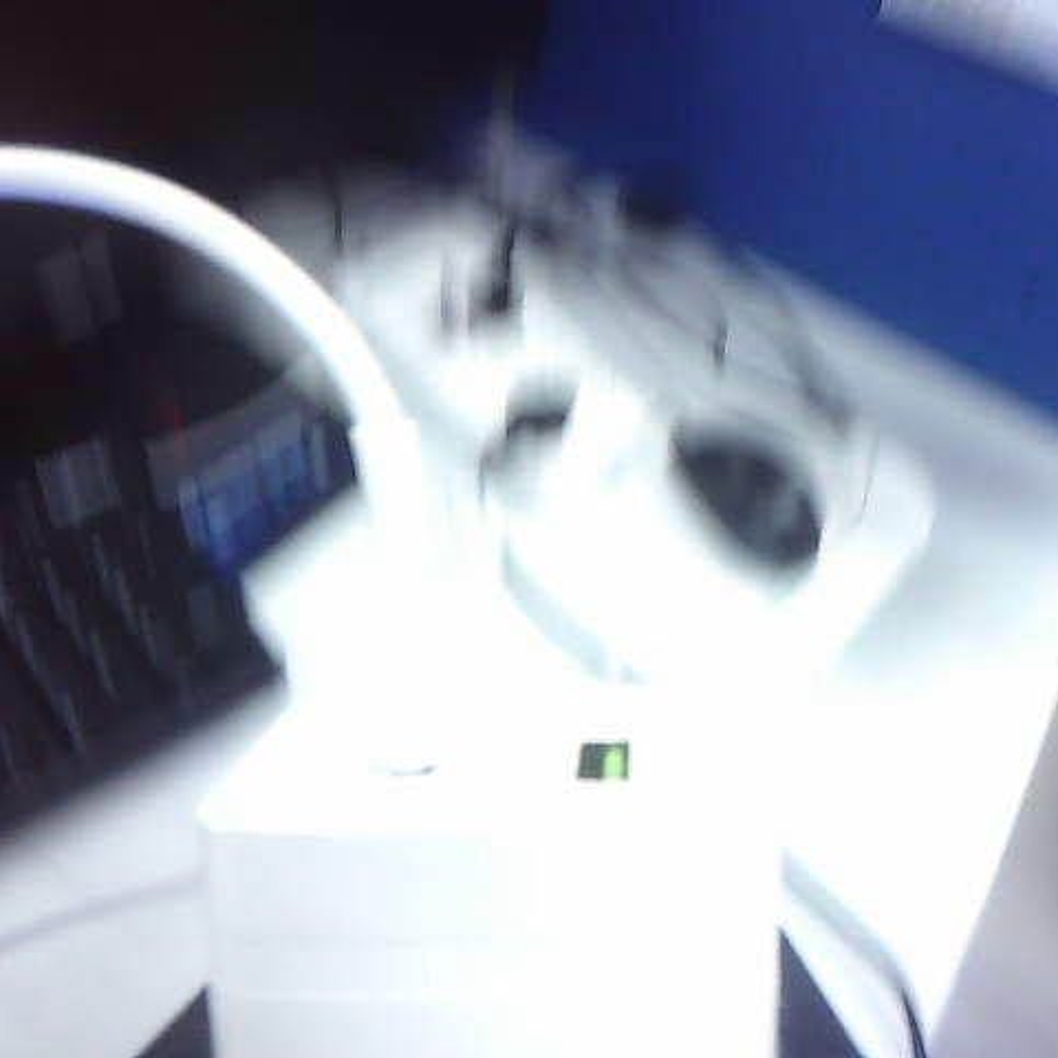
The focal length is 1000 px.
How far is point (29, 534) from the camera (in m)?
0.424
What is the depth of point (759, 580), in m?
0.537
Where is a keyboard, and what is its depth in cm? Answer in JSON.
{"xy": [65, 629], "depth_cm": 40.5}
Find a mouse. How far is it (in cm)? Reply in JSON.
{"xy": [746, 486], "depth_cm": 53.8}
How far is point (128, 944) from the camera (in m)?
0.365
